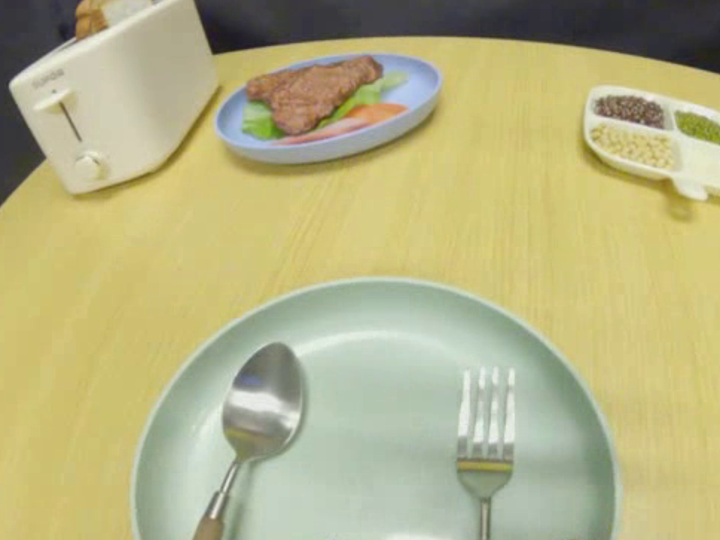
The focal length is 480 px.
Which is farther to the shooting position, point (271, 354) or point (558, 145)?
point (558, 145)

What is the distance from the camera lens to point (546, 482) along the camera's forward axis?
0.165 m

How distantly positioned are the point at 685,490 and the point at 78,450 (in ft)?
1.040

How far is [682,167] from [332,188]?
263mm

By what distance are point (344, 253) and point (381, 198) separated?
6.3 cm

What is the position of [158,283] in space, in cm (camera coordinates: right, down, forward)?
(-13.9, 0.5, 30.9)

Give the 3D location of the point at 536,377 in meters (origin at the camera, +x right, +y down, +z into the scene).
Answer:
(0.076, 0.053, 0.194)

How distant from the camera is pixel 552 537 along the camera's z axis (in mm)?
146

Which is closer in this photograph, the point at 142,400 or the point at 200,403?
the point at 200,403

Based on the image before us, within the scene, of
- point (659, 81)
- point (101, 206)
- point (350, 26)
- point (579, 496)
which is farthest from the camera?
point (350, 26)

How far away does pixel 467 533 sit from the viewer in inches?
6.22

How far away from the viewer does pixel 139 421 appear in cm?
23.0

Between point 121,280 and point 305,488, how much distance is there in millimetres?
225

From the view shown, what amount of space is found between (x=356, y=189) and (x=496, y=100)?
0.648ft

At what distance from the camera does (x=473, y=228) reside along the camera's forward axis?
11.76 inches

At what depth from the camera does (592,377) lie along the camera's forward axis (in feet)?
0.681

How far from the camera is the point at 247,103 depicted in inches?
17.19

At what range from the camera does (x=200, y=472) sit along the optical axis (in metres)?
0.194

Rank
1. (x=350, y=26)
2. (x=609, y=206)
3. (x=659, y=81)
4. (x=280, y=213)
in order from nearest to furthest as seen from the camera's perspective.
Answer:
(x=609, y=206), (x=280, y=213), (x=659, y=81), (x=350, y=26)

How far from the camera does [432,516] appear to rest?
0.547ft

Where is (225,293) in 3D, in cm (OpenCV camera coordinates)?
(-8.4, 1.4, 29.0)

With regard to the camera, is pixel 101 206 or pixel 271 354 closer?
pixel 271 354

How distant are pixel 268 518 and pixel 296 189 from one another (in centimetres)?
26.1
